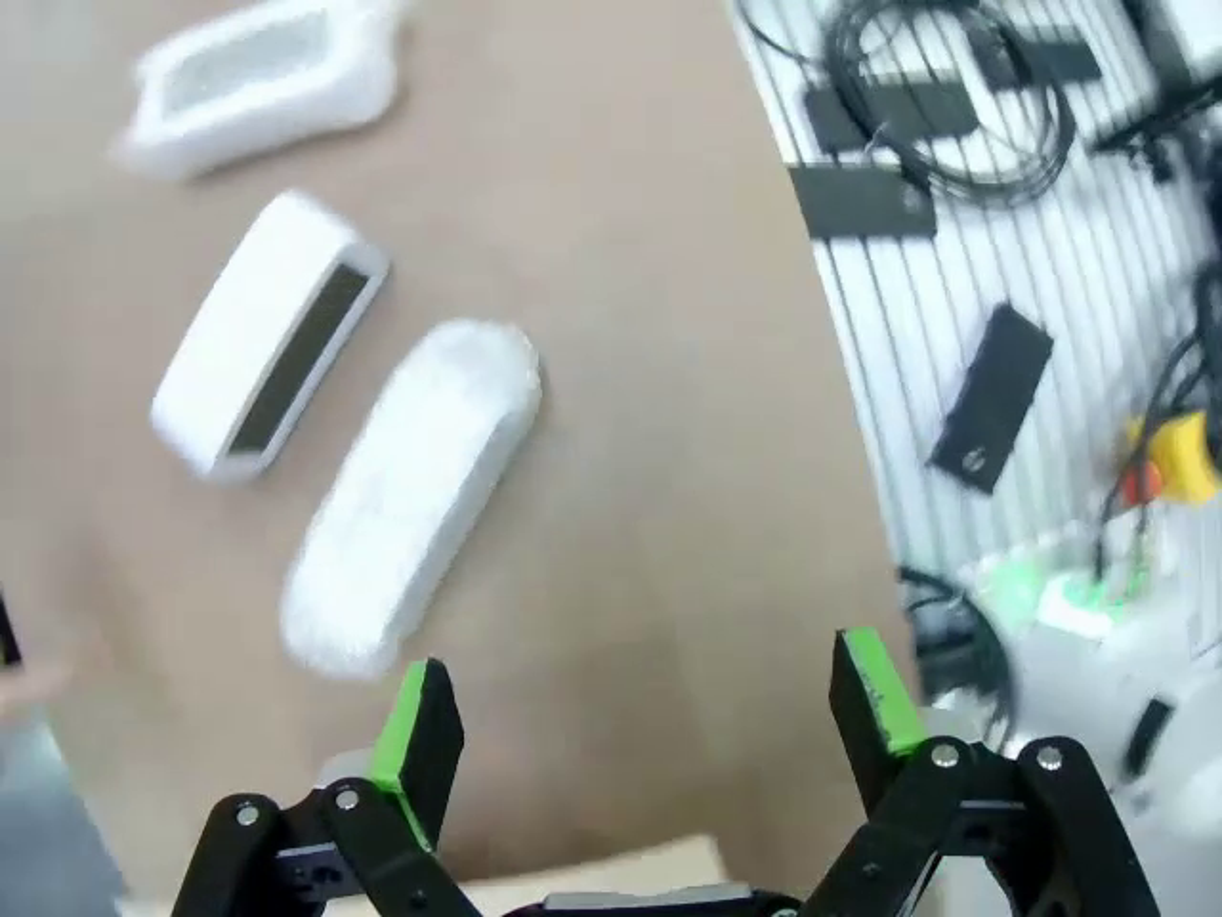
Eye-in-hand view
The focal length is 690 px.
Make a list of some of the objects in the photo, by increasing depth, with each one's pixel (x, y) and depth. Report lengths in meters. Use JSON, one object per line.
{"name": "white plastic device", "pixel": [445, 425], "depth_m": 0.276}
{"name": "white plastic device", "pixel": [268, 331], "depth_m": 0.282}
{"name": "white plastic device", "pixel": [268, 75], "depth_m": 0.294}
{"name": "coiled black cable", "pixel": [1035, 170], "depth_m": 0.461}
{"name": "coiled black cable", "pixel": [978, 660], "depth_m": 0.471}
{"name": "white plastic tray", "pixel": [1106, 260], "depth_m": 0.487}

